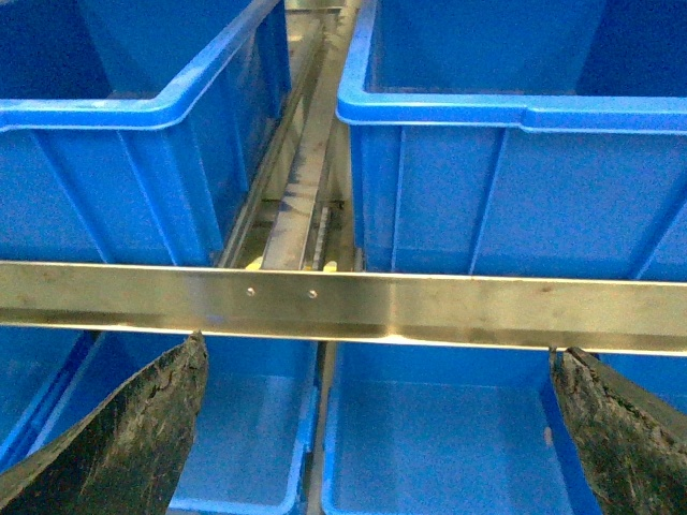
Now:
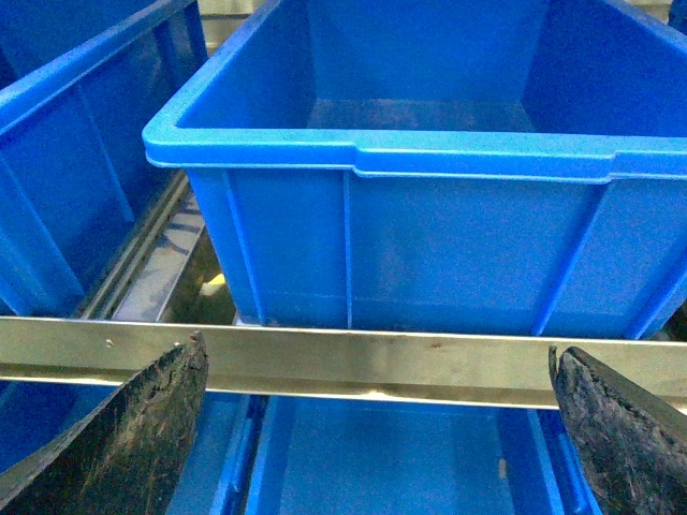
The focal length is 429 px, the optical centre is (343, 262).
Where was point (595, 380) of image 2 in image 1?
on the gripper
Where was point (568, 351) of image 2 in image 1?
on the gripper
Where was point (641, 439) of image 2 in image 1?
on the gripper
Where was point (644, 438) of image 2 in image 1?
on the gripper
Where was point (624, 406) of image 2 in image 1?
on the gripper
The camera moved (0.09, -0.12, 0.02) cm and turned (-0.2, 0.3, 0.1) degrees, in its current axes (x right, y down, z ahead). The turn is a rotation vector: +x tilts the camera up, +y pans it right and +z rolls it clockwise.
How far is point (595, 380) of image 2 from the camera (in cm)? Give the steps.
Same point in image 1: it moves with the camera, so can't triangulate
Depth by eye ≈ 8.3 cm
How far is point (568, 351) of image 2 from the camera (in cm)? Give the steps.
Same point in image 1: it moves with the camera, so can't triangulate
Depth by eye ≈ 9.5 cm
